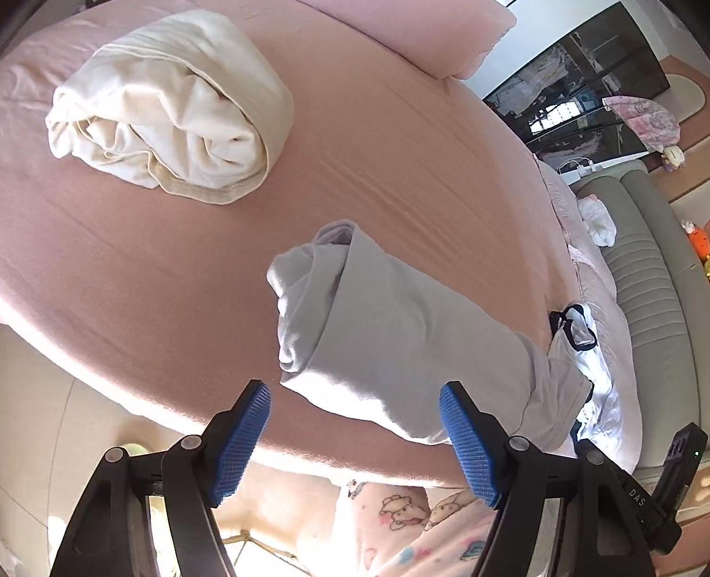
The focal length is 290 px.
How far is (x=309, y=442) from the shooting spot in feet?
0.521

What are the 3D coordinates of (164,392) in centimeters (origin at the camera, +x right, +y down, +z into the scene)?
(-10.4, 5.5, 12.6)

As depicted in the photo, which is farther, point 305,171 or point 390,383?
point 305,171

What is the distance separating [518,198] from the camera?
60.8 centimetres

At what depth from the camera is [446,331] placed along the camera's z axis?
18.3cm

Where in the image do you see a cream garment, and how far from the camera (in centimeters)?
(170, 108), 10.5 centimeters

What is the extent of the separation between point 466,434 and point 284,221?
0.187m

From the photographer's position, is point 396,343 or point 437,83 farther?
point 437,83

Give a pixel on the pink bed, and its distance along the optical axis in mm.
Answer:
[123,277], 131 mm

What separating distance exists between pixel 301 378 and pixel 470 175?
48.2cm

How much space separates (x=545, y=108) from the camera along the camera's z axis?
4.897 feet

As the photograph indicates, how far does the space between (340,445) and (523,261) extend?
45.2 cm

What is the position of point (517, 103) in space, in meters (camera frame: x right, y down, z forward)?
(1.177, -1.377, 1.548)

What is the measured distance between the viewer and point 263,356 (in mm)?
165

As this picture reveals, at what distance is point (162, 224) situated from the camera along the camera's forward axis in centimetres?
15.6

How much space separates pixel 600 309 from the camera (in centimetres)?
67.7

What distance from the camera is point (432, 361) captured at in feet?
0.560

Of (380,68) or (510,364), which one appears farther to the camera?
(380,68)

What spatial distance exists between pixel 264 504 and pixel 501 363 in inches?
21.69
